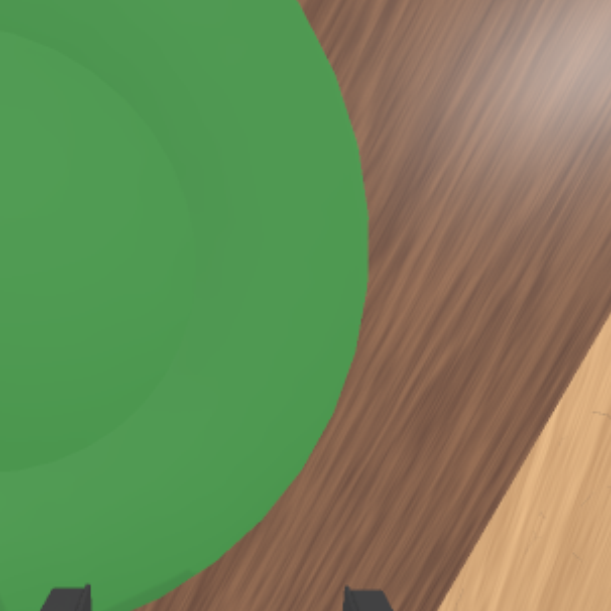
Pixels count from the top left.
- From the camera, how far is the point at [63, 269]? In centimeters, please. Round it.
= 13
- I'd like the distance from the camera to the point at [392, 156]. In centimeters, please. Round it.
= 16
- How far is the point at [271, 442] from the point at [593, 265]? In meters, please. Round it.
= 0.11
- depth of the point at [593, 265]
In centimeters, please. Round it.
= 18
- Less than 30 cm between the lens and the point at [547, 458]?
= Yes.
